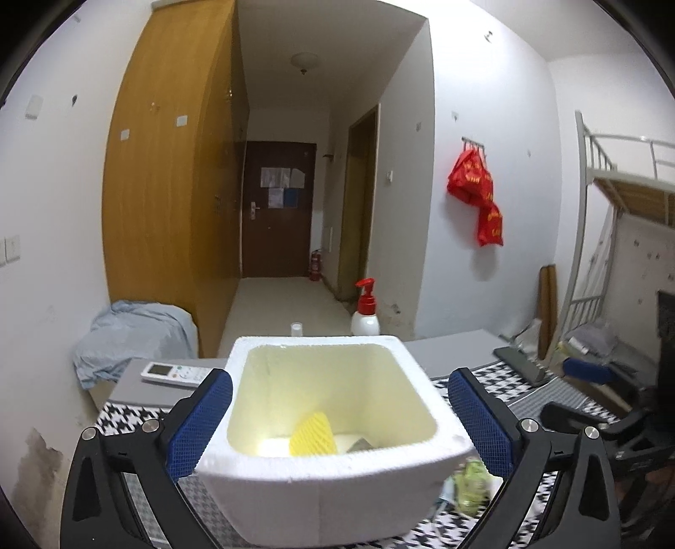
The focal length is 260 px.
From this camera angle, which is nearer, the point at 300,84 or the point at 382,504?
the point at 382,504

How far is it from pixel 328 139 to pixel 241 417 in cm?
401.5

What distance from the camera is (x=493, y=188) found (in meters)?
1.40

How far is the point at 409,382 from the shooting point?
210 millimetres

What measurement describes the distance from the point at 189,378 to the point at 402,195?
1.62 m

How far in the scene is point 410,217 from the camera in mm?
1539

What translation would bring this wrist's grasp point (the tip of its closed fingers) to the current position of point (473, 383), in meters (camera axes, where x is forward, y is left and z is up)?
(-0.040, -0.054, -0.001)

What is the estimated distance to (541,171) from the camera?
148.3 centimetres

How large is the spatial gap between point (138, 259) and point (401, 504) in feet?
4.91

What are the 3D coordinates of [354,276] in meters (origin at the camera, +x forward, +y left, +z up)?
(2.978, -0.166, 0.197)

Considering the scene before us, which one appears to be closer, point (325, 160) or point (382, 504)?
point (382, 504)

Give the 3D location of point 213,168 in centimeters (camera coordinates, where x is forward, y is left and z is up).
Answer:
(146.3, 85.7, 85.2)

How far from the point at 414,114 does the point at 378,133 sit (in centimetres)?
55.6

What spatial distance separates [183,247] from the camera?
1.14 metres

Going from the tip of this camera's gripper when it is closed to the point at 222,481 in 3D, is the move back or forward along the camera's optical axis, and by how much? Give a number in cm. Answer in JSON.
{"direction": "back", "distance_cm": 2.2}

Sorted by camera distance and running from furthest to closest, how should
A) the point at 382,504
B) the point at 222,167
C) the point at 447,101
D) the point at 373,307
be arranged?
the point at 222,167 > the point at 447,101 > the point at 373,307 > the point at 382,504

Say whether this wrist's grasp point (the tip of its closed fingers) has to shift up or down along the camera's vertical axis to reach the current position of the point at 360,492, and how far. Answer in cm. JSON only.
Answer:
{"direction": "down", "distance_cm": 8.8}

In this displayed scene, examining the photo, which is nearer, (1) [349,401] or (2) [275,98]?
(1) [349,401]

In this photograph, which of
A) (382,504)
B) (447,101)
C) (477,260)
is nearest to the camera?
(382,504)

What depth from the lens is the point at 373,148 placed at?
201.3 cm

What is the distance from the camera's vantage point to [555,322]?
1.75m

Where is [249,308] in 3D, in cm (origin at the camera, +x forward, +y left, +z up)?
(267.0, 97.0, -15.9)

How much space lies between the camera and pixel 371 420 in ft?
0.94

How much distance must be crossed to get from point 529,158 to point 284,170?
3112mm

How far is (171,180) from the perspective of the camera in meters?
1.01

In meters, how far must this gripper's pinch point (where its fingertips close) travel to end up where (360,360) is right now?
0.15

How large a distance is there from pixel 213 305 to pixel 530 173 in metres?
2.62
